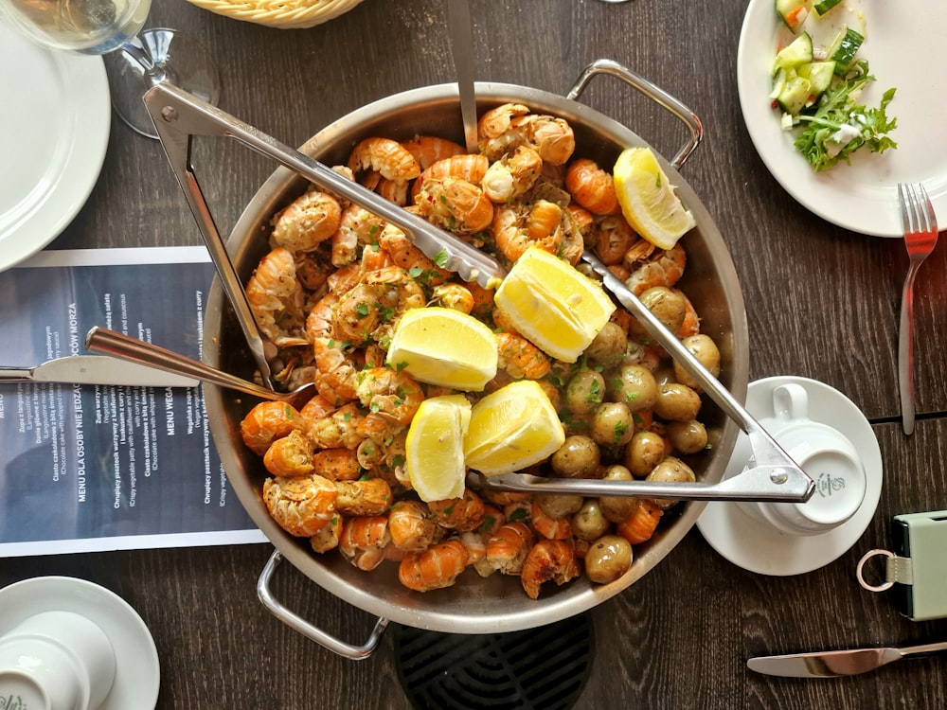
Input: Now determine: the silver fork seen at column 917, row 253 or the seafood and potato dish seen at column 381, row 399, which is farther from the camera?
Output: silver fork
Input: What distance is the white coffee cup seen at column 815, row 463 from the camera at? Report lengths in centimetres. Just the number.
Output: 71.9
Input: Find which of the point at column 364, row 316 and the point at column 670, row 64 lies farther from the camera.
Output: point at column 670, row 64
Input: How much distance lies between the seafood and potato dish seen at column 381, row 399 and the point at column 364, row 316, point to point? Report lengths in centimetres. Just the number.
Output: 6.2
